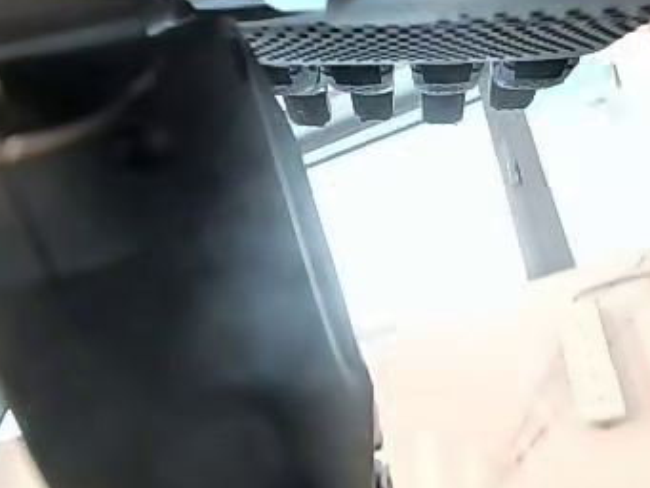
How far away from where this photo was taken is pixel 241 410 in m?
0.063

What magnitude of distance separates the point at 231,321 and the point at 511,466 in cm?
96.7

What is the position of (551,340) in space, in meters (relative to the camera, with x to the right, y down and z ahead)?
(0.404, 0.173, 0.999)

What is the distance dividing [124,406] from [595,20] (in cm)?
6.7

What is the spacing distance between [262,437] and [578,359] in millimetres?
983

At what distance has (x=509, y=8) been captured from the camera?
0.203 ft

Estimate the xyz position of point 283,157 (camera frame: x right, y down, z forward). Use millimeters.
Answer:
(-5, -10, 66)

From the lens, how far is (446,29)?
75mm

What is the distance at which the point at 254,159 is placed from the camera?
0.062 meters

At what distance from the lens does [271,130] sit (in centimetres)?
6.5

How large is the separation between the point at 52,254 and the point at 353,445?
0.042 meters

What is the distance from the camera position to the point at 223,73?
61 millimetres

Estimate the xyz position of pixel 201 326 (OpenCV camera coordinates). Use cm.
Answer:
(-1.2, 0.8, 6.0)

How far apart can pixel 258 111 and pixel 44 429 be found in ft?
0.122

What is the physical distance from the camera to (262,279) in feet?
0.206

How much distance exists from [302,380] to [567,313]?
102.5cm

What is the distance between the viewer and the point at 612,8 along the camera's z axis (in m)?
0.060

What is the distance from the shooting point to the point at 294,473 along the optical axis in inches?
2.65
